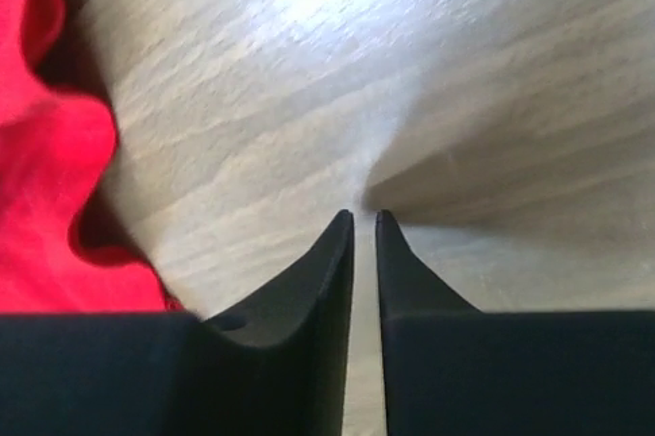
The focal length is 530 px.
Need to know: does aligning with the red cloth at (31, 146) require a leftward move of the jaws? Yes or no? yes
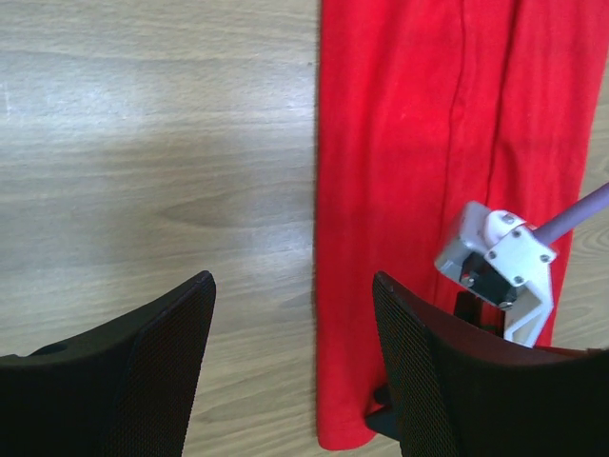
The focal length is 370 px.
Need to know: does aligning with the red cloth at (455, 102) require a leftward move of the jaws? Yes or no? no
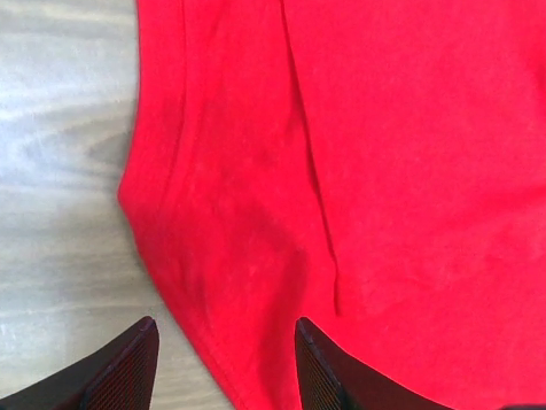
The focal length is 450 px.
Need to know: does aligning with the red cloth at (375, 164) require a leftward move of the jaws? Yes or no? no
